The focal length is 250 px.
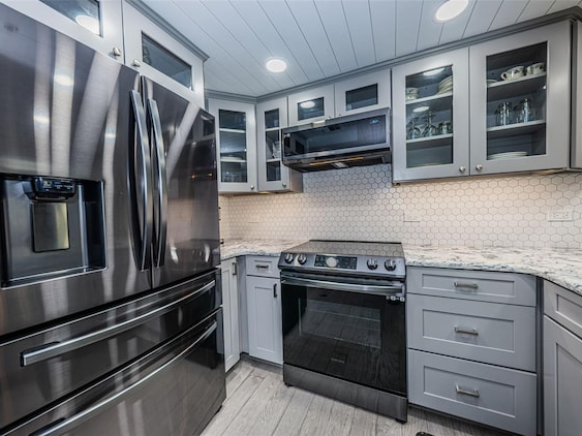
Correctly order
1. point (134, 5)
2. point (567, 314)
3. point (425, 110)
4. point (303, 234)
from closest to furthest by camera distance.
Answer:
1. point (567, 314)
2. point (134, 5)
3. point (425, 110)
4. point (303, 234)

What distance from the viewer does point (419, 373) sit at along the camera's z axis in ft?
5.00

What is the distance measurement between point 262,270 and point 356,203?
41.0 inches

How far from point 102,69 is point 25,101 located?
0.30 m

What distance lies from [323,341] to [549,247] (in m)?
1.70

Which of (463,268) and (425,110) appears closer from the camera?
(463,268)

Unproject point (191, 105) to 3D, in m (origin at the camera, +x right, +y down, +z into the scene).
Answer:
(-0.53, -0.60, 1.37)

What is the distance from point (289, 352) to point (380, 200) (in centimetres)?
144

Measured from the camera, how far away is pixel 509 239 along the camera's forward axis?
1851 millimetres

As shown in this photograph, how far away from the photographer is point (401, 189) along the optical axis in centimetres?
216

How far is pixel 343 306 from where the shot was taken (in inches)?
65.1

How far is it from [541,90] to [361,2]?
1.26 metres

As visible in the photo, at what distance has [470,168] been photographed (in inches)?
66.6

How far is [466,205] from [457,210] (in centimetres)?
7

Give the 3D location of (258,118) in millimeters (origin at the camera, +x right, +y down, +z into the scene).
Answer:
(-300, -933, 2374)

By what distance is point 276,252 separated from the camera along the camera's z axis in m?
1.91

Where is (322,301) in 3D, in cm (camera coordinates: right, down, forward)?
(21, 56, 171)

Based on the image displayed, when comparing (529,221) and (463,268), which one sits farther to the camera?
(529,221)

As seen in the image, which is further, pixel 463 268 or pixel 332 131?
pixel 332 131

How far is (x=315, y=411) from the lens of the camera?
1621 millimetres

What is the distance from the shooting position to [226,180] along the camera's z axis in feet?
7.62

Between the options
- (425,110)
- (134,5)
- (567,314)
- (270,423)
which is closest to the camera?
(567,314)

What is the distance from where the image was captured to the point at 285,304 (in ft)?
5.97
